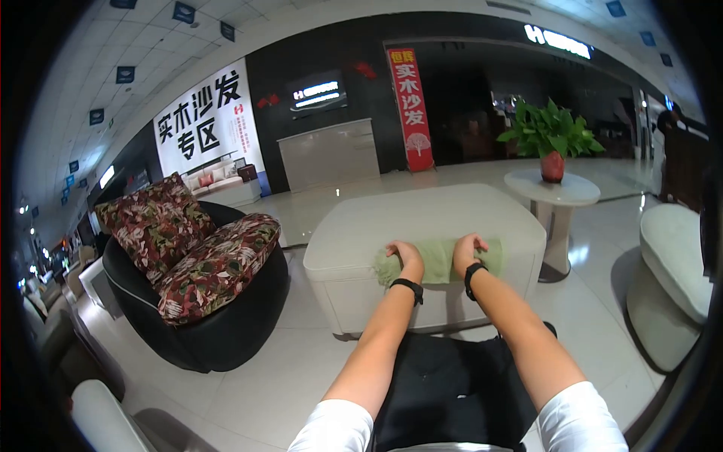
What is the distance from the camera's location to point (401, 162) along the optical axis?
361.9 centimetres

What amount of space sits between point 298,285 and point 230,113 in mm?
4573

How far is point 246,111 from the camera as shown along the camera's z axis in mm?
3985

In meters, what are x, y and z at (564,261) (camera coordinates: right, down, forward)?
(1.024, 0.184, 0.873)

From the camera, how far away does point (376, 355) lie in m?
0.289

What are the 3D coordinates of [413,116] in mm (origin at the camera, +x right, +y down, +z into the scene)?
(745, -1791, 3433)

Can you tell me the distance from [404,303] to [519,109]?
1.164 m

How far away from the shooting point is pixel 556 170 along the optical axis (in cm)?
82.7

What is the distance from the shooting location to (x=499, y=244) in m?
0.591

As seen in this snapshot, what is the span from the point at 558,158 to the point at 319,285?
3.913 ft

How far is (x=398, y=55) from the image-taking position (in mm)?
3116

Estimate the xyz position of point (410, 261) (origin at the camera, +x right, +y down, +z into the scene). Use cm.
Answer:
(9.6, 8.1, 51.8)

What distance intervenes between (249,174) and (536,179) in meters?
4.804

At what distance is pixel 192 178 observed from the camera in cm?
492.3

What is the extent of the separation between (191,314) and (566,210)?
171.1 cm

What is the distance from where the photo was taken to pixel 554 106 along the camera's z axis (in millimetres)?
711

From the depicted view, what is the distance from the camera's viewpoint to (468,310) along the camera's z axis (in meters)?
0.689
